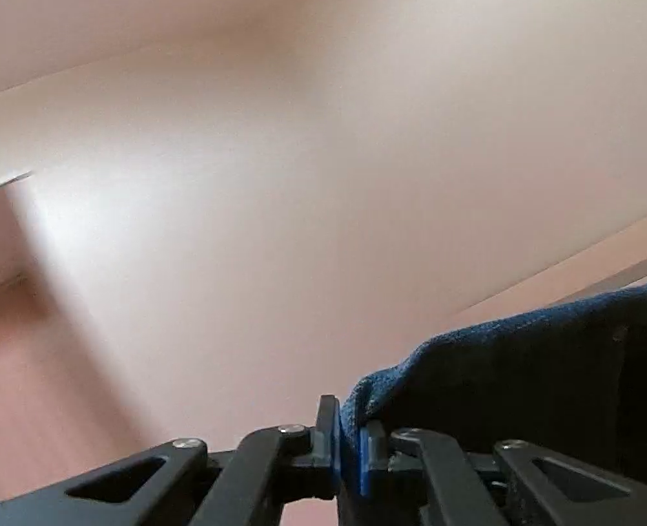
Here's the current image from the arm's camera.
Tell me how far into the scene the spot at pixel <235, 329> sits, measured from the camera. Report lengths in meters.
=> Somewhere near 1.483 m.
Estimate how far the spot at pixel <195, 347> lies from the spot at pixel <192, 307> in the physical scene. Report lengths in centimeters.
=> I'd say 12.4 cm.
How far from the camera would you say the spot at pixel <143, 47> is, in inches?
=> Somewhere near 69.5 in.
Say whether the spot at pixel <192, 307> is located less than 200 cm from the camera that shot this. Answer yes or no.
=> yes
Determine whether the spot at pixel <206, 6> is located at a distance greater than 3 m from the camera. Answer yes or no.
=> no
